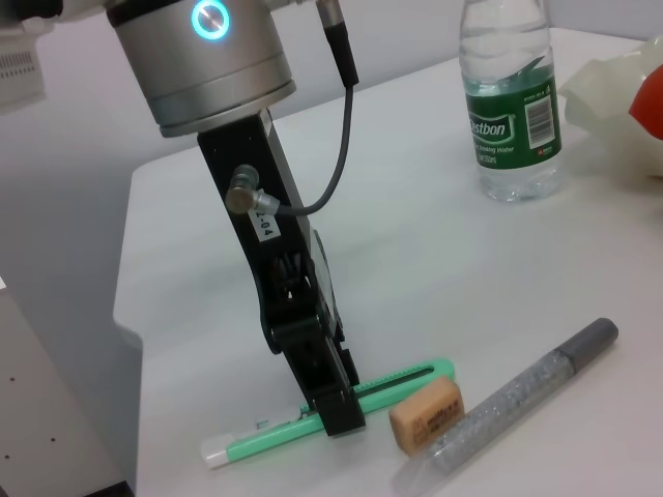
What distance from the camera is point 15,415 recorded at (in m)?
1.172

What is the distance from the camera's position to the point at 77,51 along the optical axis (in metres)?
0.772

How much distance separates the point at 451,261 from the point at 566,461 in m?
0.176

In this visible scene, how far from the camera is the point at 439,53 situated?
88.1 cm

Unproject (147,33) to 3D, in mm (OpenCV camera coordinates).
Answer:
(-67, -76, 223)

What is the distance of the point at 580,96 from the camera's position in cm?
46.0

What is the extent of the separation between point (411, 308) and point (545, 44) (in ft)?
0.637

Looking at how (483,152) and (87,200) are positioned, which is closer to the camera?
(483,152)

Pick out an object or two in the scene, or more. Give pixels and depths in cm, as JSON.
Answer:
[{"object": "tan eraser", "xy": [427, 413], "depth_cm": 26.8}, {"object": "fruit plate", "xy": [612, 89], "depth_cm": 49.6}, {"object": "green art knife", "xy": [385, 397], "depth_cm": 30.6}, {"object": "bottle", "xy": [511, 97], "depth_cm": 41.5}]

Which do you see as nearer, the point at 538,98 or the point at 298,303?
the point at 298,303

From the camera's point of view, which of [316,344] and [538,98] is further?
[538,98]

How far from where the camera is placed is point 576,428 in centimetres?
26.8

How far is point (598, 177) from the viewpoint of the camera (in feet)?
1.508

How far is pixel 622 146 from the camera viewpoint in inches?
16.32

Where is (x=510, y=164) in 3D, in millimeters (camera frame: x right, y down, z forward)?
(119, -60, 438)

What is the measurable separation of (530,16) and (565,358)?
0.231m

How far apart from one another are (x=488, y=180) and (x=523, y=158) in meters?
0.035

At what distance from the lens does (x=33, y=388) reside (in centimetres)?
115.7
